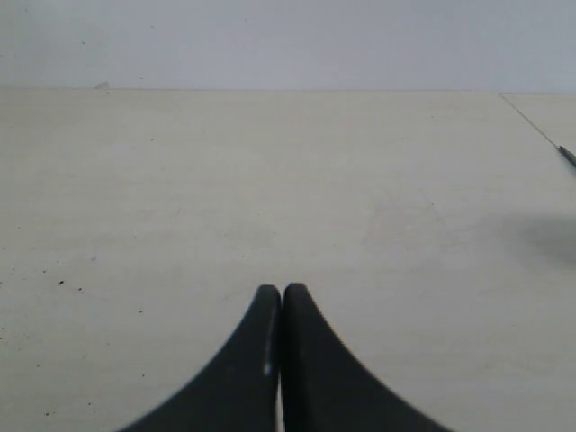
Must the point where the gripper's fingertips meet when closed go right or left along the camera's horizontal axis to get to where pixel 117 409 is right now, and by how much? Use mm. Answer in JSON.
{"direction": "left", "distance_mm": 101}

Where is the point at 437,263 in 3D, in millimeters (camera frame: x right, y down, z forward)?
(128, 56, 379)

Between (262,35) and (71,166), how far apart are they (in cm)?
31.4

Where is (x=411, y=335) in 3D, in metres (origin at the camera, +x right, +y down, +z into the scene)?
(0.089, 0.098, 0.318)

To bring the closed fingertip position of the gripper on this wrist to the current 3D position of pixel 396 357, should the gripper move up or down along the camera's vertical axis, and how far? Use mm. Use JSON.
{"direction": "down", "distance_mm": 77}

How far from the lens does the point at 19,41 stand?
0.631 m

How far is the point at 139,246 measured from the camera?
38.8cm

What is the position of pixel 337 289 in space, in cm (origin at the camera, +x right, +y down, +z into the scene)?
(4.0, 7.3, 35.1)

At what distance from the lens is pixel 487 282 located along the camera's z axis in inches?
14.29

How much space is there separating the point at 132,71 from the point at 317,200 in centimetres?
38.3

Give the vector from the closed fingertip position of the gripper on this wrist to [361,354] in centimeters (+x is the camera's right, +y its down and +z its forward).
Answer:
(5.1, 7.5, 18.4)

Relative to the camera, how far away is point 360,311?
1.097 ft

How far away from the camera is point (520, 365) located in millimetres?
301

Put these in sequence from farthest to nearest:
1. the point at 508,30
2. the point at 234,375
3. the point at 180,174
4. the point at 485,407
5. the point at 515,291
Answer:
the point at 508,30 > the point at 180,174 > the point at 515,291 > the point at 485,407 > the point at 234,375

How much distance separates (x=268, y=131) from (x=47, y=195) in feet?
0.859

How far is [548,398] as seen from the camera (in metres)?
0.282

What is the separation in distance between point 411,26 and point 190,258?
18.04 inches

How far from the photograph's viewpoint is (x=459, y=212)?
0.438 metres

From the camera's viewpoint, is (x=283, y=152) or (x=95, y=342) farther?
(x=283, y=152)

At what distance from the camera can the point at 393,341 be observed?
31.3 cm

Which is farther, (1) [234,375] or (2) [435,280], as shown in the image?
(2) [435,280]

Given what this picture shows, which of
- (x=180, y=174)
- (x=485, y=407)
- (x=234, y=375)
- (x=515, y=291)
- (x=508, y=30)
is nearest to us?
(x=234, y=375)

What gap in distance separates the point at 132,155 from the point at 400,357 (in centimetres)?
36.6

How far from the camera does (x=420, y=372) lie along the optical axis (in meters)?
0.295

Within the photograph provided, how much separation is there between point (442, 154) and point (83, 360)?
0.428 metres

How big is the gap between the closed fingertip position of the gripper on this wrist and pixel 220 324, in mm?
215
